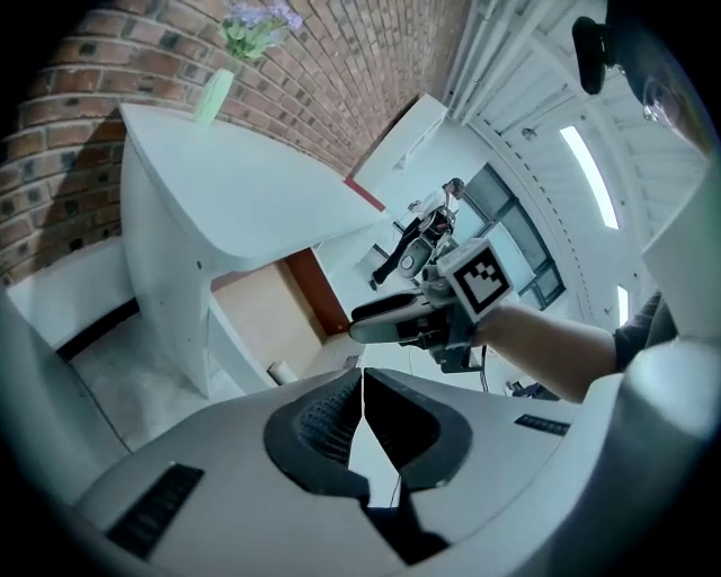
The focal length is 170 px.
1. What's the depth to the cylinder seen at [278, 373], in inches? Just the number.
13.0
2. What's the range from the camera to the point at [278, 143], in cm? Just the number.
59.9
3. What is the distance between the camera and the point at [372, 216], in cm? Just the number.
56.8
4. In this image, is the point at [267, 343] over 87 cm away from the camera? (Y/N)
N
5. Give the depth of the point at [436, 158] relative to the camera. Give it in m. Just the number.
2.303
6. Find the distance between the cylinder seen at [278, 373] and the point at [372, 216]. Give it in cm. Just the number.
54.5
